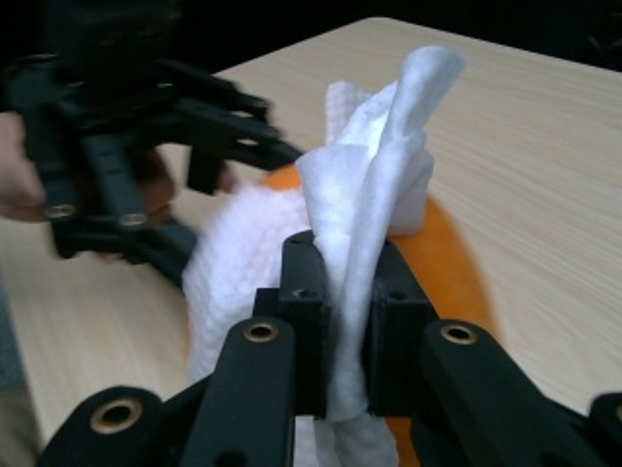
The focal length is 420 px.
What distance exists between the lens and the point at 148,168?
8.22 inches

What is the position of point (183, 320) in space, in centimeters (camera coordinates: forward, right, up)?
(26.5, -8.1, -5.5)

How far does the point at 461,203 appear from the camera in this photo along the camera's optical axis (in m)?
0.325

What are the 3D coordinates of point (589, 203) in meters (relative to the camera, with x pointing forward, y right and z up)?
(0.313, 0.202, 0.022)

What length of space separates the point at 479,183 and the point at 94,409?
335mm

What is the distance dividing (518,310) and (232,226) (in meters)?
0.201

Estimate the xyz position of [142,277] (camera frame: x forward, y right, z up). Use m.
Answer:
(0.295, -0.120, -0.031)

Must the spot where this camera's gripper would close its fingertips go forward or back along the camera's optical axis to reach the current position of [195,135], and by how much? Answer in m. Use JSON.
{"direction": "forward", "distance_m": 0.080}

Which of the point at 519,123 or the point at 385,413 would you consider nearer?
the point at 385,413

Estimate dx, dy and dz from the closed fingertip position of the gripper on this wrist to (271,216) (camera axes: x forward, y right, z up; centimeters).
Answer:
(0.6, -1.5, 1.1)

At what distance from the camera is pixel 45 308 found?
0.280 m

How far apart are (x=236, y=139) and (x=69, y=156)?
7.0 cm

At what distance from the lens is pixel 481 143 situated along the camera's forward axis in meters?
0.383

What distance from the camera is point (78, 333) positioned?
0.861 feet

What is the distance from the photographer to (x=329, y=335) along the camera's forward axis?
0.084 m

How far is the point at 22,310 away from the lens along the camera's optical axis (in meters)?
0.281

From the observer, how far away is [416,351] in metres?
0.073

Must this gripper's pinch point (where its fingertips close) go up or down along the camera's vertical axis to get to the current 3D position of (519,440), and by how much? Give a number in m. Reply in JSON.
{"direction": "down", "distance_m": 0.016}

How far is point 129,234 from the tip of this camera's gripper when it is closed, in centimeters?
7.3

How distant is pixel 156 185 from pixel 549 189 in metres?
0.284

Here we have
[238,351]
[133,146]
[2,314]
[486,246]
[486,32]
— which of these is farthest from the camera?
[486,32]

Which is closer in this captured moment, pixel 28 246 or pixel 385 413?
pixel 385 413

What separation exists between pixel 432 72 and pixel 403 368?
61 millimetres

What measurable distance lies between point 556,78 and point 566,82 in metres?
0.013

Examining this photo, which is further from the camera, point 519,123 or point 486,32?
point 486,32

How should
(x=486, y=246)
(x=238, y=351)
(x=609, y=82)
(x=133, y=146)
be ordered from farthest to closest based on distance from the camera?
(x=609, y=82)
(x=486, y=246)
(x=133, y=146)
(x=238, y=351)

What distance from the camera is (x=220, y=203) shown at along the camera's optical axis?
0.352m
